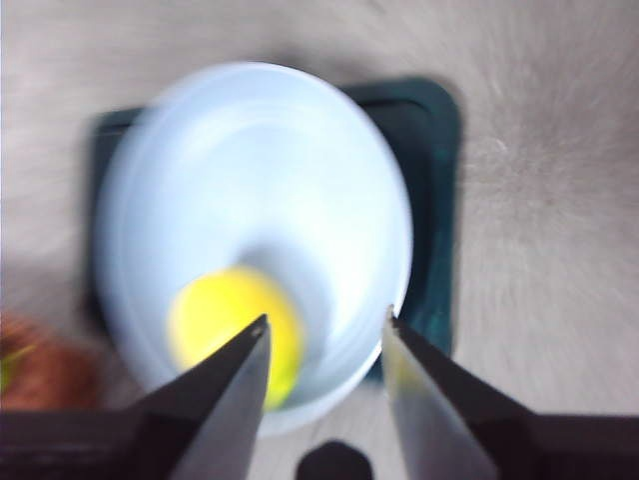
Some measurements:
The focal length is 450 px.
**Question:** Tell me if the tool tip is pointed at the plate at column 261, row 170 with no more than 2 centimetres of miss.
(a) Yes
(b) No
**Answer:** b

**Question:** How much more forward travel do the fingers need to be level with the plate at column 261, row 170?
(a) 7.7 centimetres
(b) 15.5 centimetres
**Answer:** b

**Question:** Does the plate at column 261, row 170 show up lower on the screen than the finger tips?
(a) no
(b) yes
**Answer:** a

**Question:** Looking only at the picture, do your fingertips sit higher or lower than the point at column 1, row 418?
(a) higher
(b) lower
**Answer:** a

